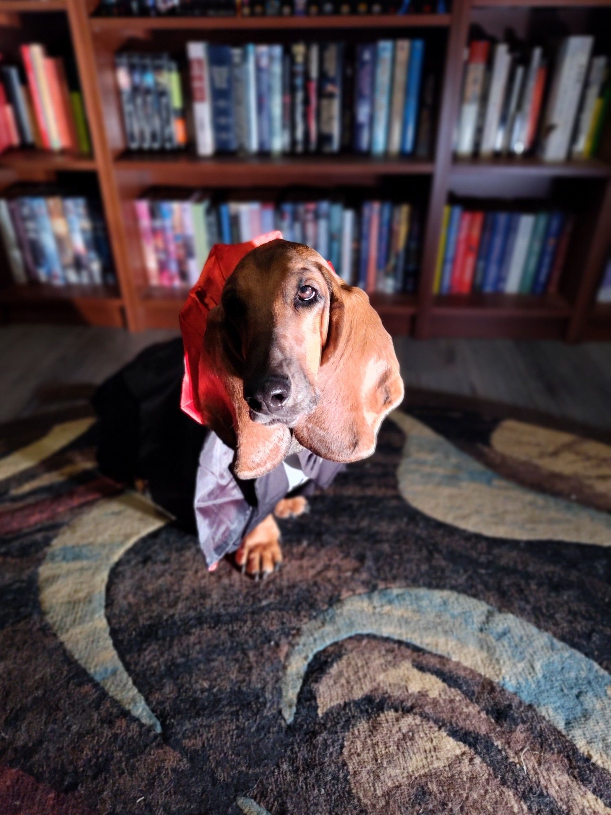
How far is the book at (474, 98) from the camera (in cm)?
165.4
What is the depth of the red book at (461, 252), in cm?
190.9
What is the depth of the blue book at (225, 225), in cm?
189.2
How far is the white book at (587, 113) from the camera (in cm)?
165.5
